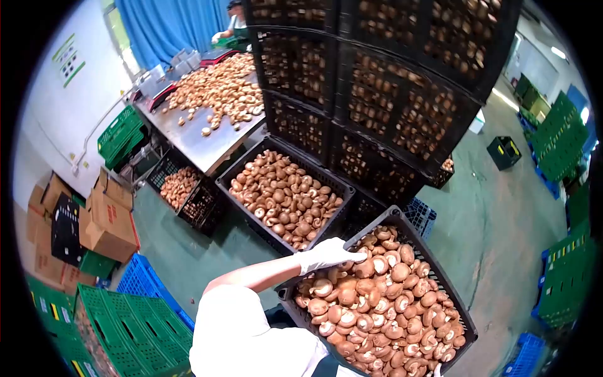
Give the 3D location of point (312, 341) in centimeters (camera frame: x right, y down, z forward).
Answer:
(0.6, 21.6, 22.0)

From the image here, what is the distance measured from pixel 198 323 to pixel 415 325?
0.482 metres

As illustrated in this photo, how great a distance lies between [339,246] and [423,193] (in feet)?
4.919

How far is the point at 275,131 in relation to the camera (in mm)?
926

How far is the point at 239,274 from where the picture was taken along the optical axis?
13.54 inches

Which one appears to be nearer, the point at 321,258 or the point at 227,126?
the point at 321,258

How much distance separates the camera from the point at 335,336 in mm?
404

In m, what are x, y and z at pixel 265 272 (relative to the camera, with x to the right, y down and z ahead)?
(-0.084, 0.155, 0.348)

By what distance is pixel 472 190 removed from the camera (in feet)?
4.668

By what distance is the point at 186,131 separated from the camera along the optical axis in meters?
0.951

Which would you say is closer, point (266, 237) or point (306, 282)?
point (306, 282)

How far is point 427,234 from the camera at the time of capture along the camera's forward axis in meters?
1.241

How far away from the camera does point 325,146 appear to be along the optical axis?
0.762 metres

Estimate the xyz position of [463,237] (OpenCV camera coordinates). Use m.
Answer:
(1.376, 0.395, 1.271)

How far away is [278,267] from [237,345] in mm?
198

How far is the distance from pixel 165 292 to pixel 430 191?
253.5 centimetres

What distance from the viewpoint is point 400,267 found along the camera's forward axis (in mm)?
427

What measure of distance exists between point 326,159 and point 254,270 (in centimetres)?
57.4

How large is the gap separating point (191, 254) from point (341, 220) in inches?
50.20

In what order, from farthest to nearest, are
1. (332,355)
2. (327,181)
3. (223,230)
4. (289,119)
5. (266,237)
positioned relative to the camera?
(223,230) > (266,237) > (327,181) > (289,119) > (332,355)

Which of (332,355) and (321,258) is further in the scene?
(321,258)

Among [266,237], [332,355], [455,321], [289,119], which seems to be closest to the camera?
[332,355]

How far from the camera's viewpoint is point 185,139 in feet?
3.019
